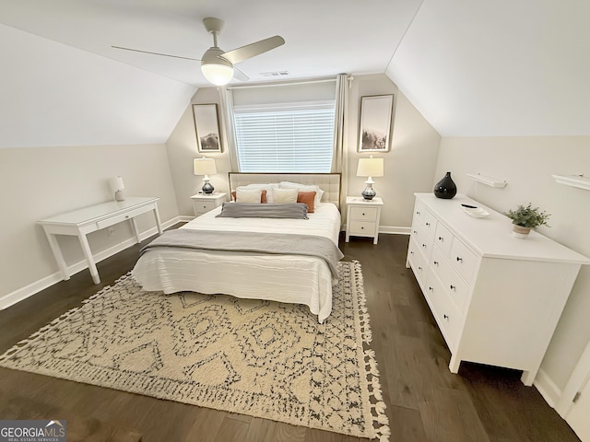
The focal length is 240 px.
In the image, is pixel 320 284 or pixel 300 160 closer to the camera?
pixel 320 284

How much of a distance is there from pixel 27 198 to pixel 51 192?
24 cm

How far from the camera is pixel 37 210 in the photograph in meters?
2.69

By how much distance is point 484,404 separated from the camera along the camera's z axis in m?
1.48

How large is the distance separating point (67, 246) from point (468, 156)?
502 centimetres

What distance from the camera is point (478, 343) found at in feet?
5.18

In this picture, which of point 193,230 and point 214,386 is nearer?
point 214,386

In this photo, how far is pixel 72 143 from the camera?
2.98 metres

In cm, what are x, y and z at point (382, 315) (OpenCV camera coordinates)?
(83, 90, 225)

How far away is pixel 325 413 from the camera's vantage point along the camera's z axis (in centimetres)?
145

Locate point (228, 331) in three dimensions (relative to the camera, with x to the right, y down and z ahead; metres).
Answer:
(-0.59, 0.98, 2.09)

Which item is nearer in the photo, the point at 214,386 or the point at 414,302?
the point at 214,386

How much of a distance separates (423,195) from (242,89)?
3341 millimetres

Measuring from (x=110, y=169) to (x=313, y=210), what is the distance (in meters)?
3.11

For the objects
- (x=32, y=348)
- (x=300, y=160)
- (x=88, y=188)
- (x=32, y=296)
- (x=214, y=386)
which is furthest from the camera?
(x=300, y=160)

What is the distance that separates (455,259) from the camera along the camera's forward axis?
1743 mm

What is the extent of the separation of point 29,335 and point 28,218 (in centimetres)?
131

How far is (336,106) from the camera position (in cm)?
368

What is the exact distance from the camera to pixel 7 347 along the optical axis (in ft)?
6.44

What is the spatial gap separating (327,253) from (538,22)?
1.93 metres

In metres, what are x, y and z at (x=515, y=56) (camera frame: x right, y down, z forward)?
(1.35, -1.01, 1.44)

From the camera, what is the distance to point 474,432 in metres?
1.34

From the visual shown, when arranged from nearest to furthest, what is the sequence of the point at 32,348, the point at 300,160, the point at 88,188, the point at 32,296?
the point at 32,348 < the point at 32,296 < the point at 88,188 < the point at 300,160
